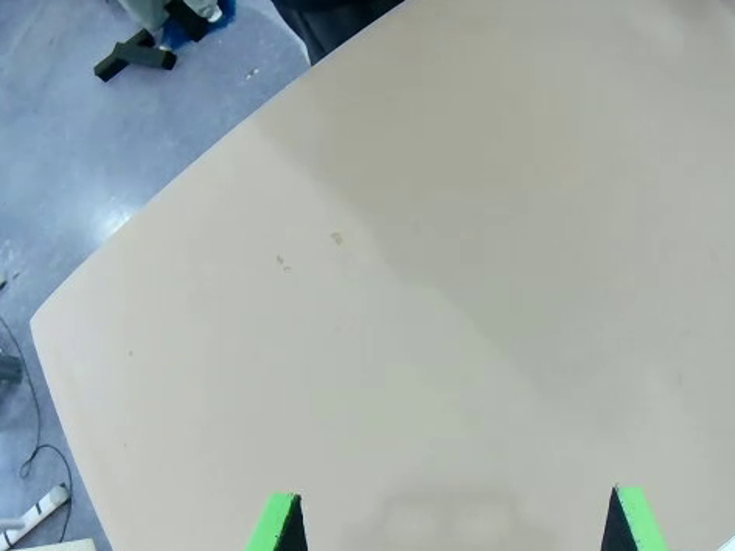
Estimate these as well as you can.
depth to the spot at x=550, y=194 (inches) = 17.8
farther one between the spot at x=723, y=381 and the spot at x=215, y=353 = spot at x=215, y=353
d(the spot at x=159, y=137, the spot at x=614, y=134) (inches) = 66.5
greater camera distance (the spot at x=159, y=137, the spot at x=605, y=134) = spot at x=159, y=137
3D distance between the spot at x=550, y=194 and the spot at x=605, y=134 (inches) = 3.1
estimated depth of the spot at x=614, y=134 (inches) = 17.6
